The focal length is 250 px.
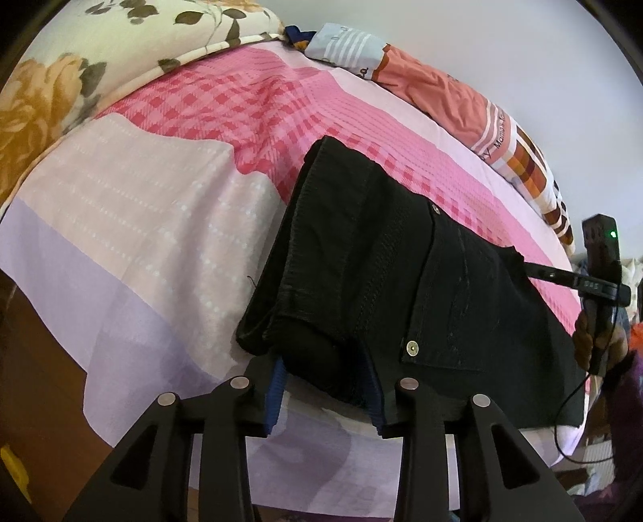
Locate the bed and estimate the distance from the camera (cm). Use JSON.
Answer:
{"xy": [168, 225], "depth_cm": 11.3}

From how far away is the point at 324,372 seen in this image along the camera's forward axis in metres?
0.106

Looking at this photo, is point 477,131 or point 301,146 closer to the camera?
point 301,146

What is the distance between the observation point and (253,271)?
0.144m

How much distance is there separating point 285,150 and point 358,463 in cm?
23.0

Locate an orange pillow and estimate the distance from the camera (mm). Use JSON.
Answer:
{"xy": [438, 92], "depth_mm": 380}

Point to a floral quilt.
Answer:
(48, 105)

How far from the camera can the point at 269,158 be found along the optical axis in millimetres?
168

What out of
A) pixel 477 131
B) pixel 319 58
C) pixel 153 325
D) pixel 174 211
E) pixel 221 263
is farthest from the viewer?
pixel 477 131

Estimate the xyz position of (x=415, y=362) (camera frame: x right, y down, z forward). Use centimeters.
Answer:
(5.8, 5.7, 13.9)

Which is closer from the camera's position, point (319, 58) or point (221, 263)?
point (221, 263)

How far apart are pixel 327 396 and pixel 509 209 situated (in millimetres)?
502

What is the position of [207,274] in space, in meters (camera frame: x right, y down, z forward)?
(-0.068, 0.002, 0.134)

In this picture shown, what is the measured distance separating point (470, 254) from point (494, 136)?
0.440 meters

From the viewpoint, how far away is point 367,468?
0.377 ft

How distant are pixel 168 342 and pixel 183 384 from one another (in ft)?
0.076

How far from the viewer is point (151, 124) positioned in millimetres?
165

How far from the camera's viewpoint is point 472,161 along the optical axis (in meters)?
0.409

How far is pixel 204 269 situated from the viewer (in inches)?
5.29

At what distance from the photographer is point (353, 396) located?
11.1 cm
